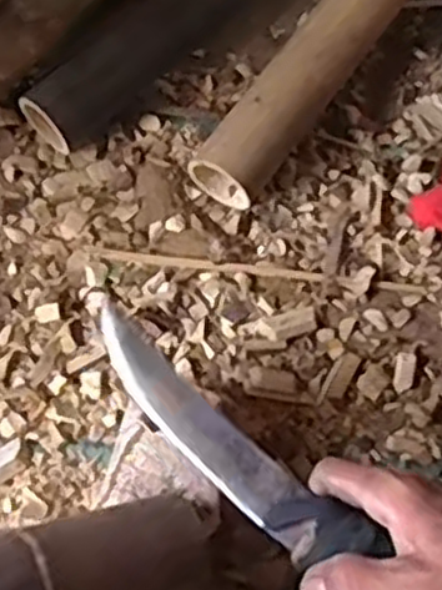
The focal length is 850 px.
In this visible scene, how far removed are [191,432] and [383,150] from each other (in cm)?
30.1

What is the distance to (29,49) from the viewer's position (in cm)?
64.4

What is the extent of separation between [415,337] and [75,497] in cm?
26.8

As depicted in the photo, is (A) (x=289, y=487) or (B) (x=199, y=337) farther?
(B) (x=199, y=337)

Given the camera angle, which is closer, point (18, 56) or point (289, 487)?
point (289, 487)

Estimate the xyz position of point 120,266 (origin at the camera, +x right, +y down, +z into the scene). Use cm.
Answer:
(-7.6, -2.2, 64.1)

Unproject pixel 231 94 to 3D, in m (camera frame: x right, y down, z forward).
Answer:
(0.010, -0.168, 0.703)

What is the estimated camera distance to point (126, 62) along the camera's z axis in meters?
0.670

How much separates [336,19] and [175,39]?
13.1 cm

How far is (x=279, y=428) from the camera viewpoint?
61.9 cm

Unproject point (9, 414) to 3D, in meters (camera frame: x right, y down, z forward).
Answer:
(-0.148, 0.083, 0.602)

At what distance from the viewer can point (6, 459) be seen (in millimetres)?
590

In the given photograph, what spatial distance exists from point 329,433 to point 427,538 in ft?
0.609

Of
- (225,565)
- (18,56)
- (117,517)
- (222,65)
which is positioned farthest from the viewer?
(222,65)

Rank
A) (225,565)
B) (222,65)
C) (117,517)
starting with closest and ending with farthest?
(117,517), (225,565), (222,65)

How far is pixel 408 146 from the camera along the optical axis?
69.5 cm

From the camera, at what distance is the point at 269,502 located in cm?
50.2

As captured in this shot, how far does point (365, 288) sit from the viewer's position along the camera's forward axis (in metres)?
0.654

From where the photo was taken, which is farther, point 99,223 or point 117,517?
point 99,223

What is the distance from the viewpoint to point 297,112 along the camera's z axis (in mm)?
645

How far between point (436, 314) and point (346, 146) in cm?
14.9

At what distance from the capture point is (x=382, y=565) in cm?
44.9

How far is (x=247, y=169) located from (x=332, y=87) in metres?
0.111
